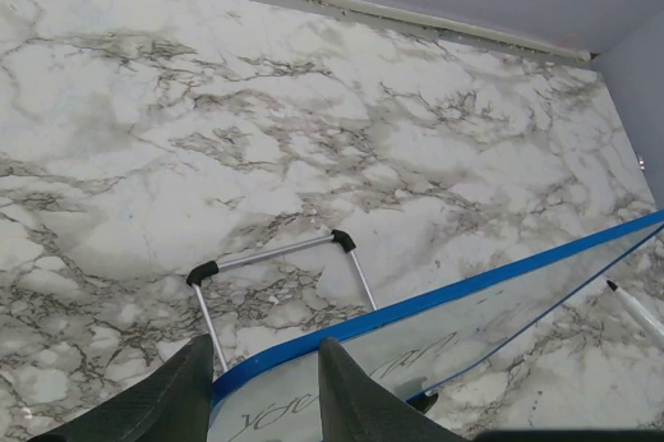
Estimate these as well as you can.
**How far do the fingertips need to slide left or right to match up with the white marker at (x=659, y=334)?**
My estimate is 21 centimetres right.

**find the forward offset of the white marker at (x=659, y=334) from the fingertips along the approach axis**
Estimated 7 centimetres.

